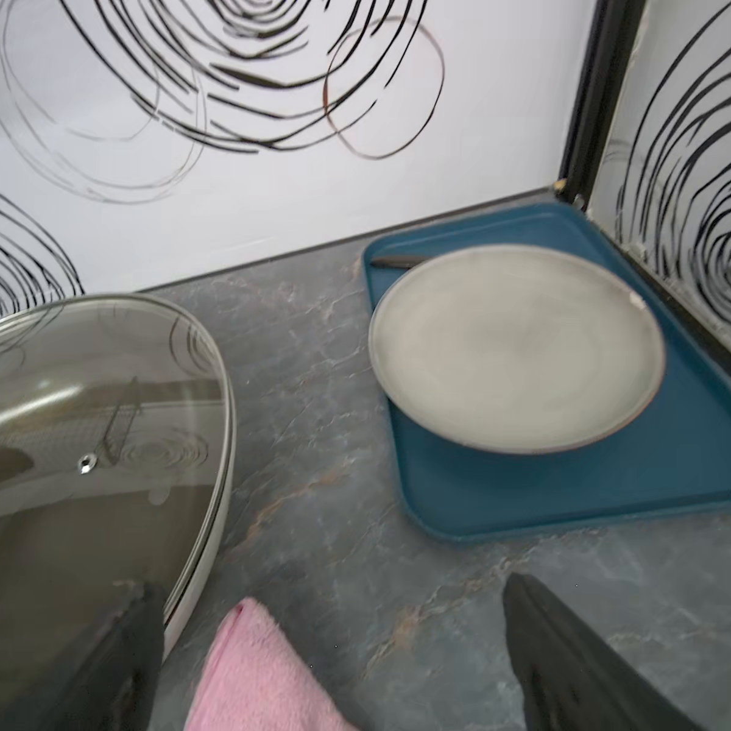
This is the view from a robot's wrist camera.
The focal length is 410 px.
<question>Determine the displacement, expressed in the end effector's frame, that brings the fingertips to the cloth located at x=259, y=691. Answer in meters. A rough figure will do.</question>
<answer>0.04 left, 0.13 down, 0.04 forward</answer>
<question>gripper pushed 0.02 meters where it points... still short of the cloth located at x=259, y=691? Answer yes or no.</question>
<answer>Yes.</answer>
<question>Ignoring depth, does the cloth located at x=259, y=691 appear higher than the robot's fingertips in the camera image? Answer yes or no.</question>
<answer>No.</answer>
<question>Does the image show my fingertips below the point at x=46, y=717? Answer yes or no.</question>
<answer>No.</answer>
